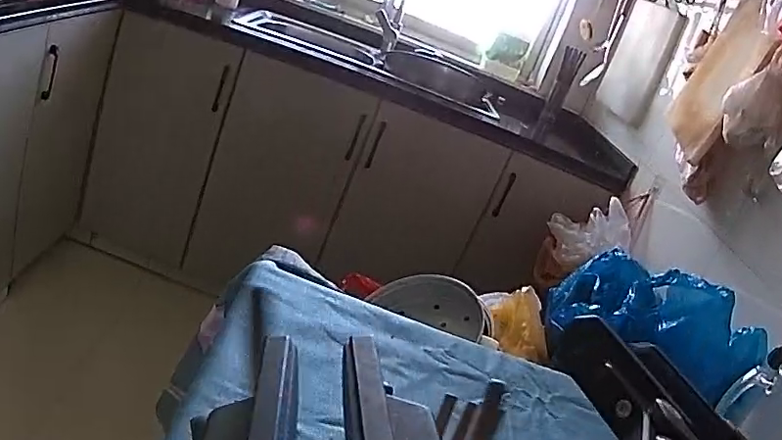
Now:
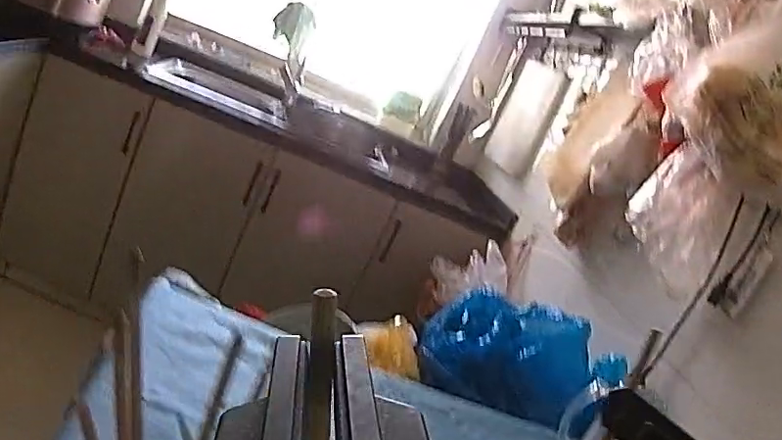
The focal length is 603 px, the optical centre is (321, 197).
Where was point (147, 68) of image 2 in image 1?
[233, 20]
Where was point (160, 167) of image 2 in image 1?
[254, 124]
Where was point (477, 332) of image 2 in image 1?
[610, 302]
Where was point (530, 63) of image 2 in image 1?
[640, 2]
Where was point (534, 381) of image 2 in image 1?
[673, 357]
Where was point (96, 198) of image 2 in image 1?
[186, 160]
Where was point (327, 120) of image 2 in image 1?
[431, 66]
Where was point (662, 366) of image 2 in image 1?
out of view
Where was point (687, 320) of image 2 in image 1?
out of view
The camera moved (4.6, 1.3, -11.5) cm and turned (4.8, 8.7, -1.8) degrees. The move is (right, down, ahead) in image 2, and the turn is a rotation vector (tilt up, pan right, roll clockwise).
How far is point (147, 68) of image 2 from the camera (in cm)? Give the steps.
In image 1: (233, 20)
Lens distortion: too large to triangulate
Depth ~ 165.3 cm
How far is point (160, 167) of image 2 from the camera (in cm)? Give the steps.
In image 1: (254, 124)
Lens distortion: small
Without the rotation = (254, 124) rotated by (-4.8, -8.7, 1.8) degrees = (161, 170)
Disparity in y = 170 - 167 = 3 px, too small to triangulate
Depth ~ 163.8 cm
